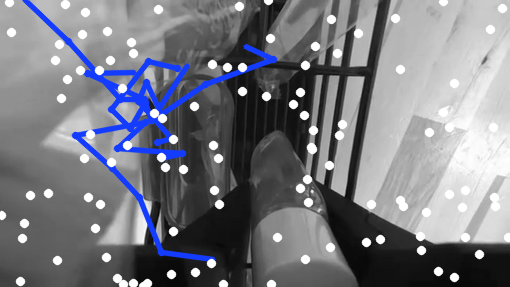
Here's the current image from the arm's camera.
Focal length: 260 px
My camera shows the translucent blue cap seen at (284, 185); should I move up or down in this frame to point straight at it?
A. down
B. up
B
